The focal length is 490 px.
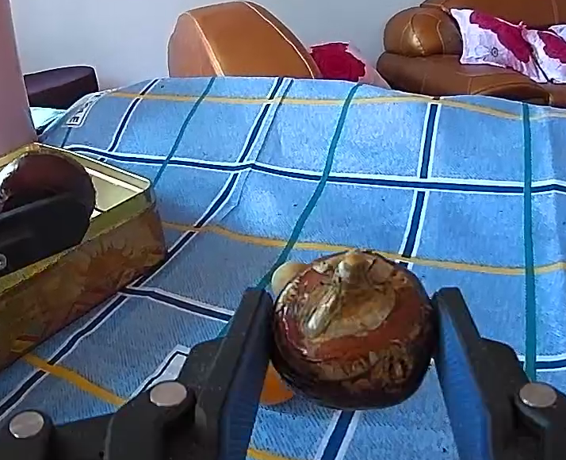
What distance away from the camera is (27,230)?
140mm

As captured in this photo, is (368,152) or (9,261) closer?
(9,261)

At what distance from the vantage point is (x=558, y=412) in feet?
0.22

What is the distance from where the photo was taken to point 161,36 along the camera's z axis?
2.37 m

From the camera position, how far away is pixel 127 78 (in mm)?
2430

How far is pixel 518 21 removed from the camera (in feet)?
7.93

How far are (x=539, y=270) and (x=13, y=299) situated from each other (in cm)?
30.3

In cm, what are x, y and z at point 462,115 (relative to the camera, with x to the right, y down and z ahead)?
(14.3, -9.1, 36.3)

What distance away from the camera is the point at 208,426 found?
7.6 cm

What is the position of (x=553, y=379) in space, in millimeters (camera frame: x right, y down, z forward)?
(122, 73, 194)

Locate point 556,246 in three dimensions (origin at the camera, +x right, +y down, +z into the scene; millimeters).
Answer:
(174, 14, 277)

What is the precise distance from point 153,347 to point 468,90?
198.1 centimetres

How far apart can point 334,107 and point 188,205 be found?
0.15 metres

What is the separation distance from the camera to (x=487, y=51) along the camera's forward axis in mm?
2103

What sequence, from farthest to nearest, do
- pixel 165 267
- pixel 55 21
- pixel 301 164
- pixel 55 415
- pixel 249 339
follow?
1. pixel 55 21
2. pixel 301 164
3. pixel 165 267
4. pixel 55 415
5. pixel 249 339

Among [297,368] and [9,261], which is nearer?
[297,368]

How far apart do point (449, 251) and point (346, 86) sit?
0.20 meters

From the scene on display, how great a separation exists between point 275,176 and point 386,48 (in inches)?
97.14

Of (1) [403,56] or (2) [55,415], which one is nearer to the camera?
(2) [55,415]

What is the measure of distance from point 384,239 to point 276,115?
0.563 feet

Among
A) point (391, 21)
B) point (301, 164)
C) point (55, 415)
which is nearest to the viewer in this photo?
point (55, 415)

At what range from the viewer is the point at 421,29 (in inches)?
92.04

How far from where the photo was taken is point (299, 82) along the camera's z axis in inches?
17.62
